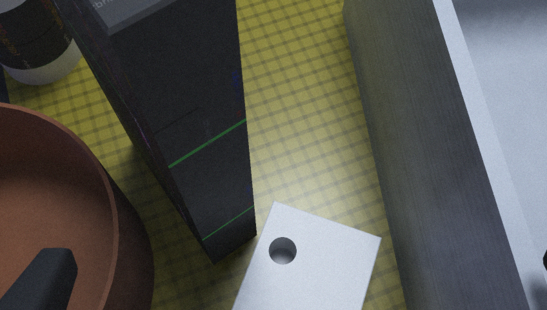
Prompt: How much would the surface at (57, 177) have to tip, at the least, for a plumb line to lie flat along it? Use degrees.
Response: approximately 90°

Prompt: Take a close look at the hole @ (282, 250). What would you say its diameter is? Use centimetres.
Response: approximately 1.2 centimeters

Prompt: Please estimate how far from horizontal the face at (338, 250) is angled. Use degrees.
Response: approximately 0°

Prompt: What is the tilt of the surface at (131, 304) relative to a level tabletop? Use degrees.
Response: approximately 90°

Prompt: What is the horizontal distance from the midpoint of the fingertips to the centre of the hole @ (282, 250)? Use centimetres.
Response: approximately 2.6 centimeters

